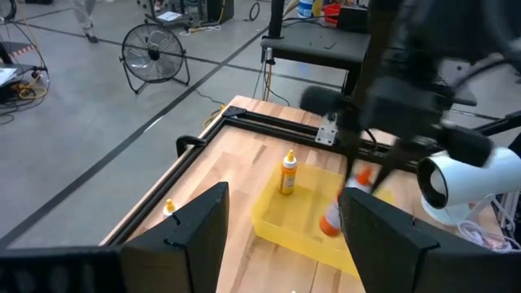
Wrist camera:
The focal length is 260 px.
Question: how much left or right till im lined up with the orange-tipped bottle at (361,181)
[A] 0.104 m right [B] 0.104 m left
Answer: A

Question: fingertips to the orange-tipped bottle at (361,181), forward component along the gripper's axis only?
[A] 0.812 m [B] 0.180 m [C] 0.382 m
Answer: B

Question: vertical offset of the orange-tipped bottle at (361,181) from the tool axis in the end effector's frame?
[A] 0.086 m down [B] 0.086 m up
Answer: A

